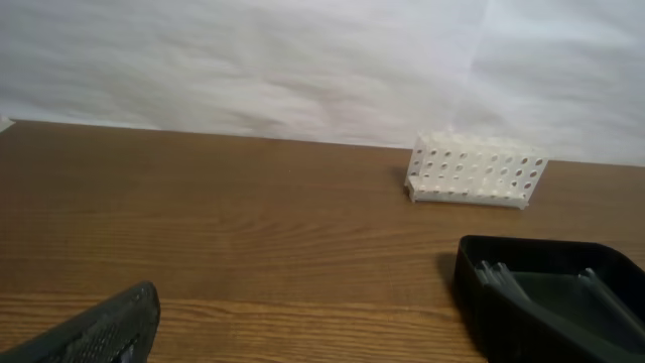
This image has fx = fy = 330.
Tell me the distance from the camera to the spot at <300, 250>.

36.8 cm

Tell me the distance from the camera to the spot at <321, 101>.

59.7 cm

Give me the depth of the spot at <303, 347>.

26.8 cm

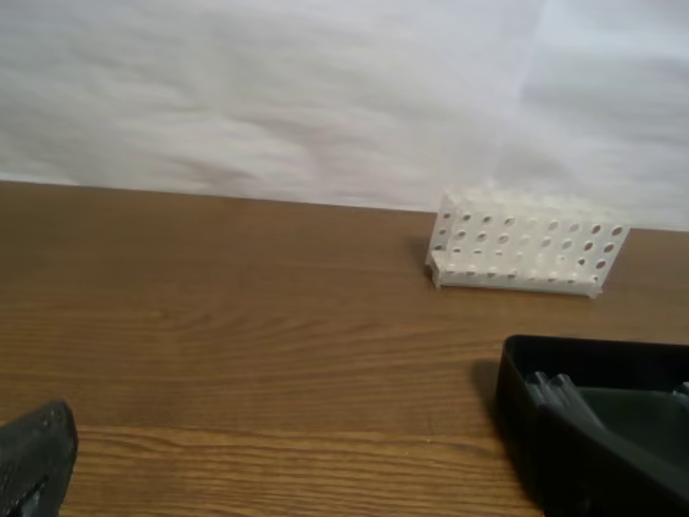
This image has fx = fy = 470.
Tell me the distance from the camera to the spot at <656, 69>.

59.9 cm

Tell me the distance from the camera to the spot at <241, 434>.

29.7 cm

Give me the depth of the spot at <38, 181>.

57.8 cm

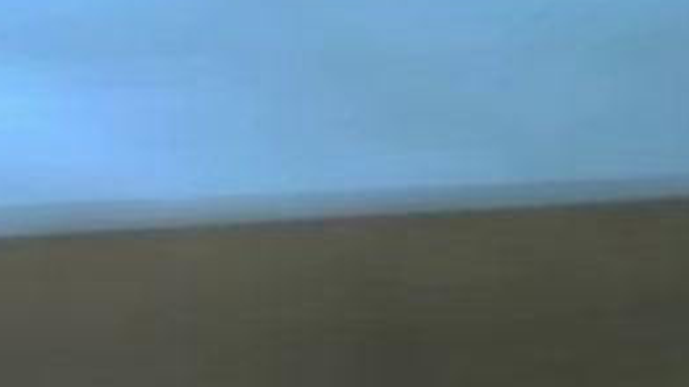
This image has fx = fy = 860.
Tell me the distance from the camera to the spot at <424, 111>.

57.7 cm

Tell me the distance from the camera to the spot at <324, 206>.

61.8 cm

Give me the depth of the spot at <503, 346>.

55.9 cm

